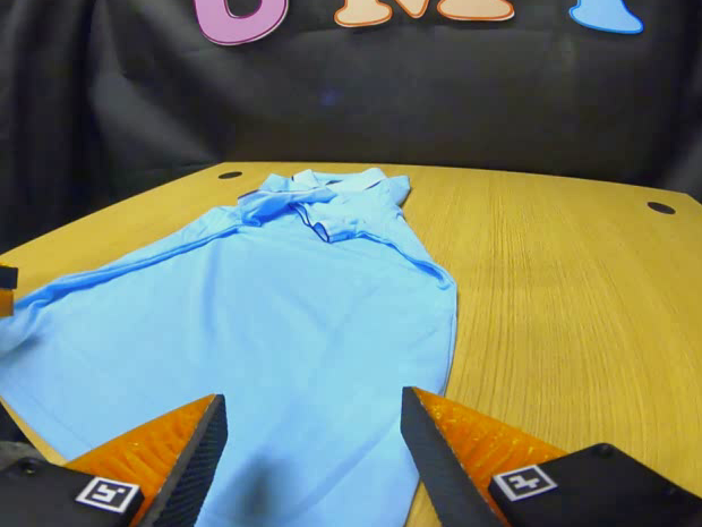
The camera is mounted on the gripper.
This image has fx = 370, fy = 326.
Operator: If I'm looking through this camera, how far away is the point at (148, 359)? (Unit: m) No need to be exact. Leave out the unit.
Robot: 0.24
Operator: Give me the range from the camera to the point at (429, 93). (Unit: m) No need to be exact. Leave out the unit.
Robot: 0.64
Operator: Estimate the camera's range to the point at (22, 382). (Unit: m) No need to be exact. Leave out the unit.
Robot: 0.19
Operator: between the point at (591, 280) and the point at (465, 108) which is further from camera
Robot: point at (465, 108)
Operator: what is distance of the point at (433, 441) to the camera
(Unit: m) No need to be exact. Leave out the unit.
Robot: 0.11
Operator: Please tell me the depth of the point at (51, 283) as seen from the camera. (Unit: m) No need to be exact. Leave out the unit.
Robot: 0.30
